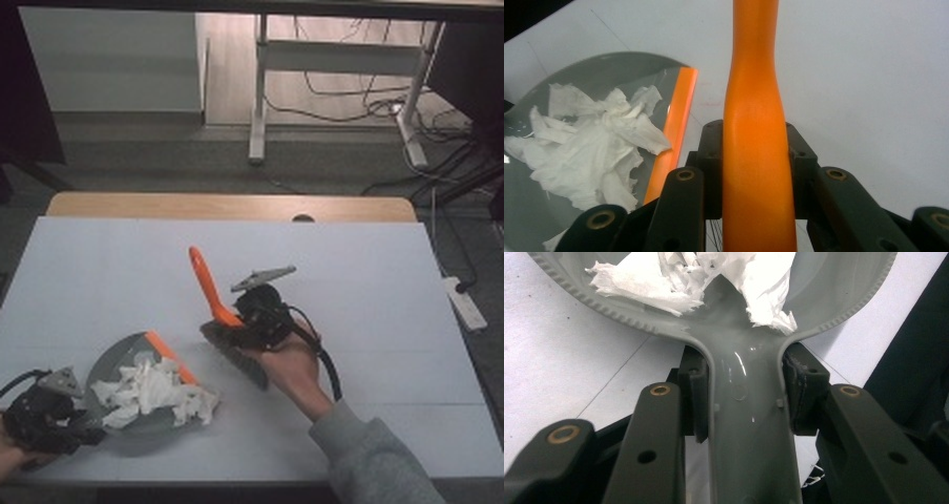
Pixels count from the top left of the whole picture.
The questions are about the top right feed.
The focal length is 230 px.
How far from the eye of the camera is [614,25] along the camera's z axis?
0.29 meters

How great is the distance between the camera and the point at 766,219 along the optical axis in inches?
2.71

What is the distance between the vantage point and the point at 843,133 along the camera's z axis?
16.9cm

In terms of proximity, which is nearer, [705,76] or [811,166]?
[811,166]

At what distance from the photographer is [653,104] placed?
0.20 m

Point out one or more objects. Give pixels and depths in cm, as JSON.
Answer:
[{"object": "brush handle", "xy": [756, 157], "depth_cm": 7.7}]

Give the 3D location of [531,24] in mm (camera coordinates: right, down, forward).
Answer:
(-285, -148, 333)

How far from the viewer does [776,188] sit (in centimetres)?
7.3

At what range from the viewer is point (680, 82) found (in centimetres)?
21.8

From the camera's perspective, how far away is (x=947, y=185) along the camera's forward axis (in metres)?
0.14

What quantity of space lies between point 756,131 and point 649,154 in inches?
5.17

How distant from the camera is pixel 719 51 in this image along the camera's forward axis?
0.23 meters

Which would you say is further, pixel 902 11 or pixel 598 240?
pixel 902 11

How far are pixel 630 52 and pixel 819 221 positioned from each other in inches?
9.96

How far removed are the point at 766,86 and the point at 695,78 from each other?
0.14 meters

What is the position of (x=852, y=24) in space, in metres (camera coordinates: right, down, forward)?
(0.118, -0.094, 0.212)

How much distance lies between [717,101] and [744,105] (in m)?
0.12

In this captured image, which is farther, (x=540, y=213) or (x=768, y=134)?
(x=540, y=213)
